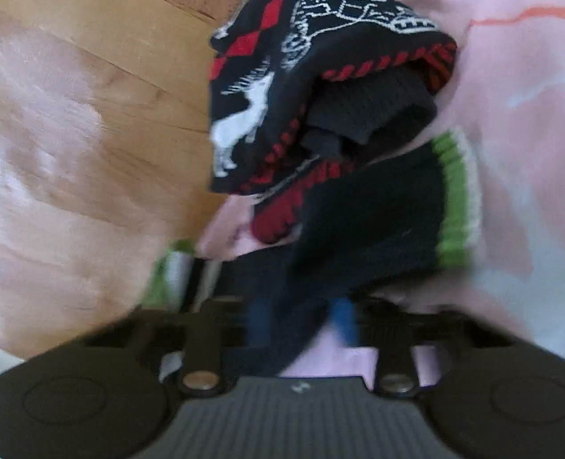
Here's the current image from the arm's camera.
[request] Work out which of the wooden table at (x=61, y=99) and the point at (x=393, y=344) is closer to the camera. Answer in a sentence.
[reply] Checking the wooden table at (x=61, y=99) against the point at (x=393, y=344), the one with less depth is the point at (x=393, y=344).
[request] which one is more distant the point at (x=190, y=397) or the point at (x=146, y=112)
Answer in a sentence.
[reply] Of the point at (x=190, y=397) and the point at (x=146, y=112), the one sitting further away is the point at (x=146, y=112).
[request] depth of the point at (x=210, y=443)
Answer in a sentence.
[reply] The scene depth at the point at (x=210, y=443) is 0.044 metres.
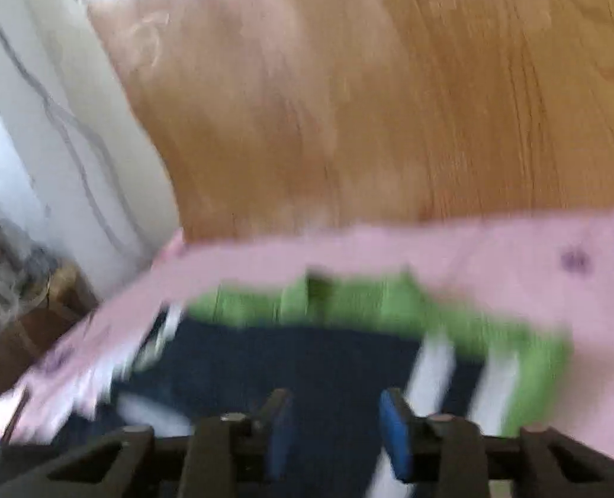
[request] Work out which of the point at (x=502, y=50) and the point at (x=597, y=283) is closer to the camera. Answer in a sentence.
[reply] Checking the point at (x=502, y=50) against the point at (x=597, y=283), the one with less depth is the point at (x=502, y=50).
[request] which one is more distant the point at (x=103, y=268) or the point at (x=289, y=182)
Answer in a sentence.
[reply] Of the point at (x=103, y=268) and the point at (x=289, y=182), the one sitting further away is the point at (x=103, y=268).
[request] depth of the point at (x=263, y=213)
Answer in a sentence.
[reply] The scene depth at the point at (x=263, y=213) is 0.530 metres.
